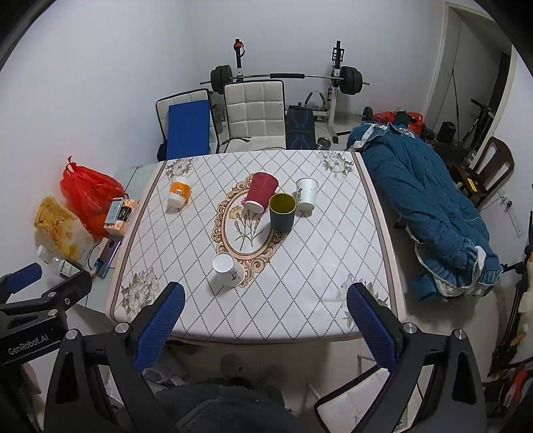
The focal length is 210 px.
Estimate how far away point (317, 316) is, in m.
0.468
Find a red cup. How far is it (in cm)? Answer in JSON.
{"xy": [263, 185], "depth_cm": 61.7}
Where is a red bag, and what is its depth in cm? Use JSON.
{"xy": [89, 191], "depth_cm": 56.2}
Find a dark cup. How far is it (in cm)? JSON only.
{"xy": [282, 203], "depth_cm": 55.6}
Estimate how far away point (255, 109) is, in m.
1.243
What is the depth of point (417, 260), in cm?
121.4
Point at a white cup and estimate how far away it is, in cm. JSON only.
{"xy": [230, 271], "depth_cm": 46.5}
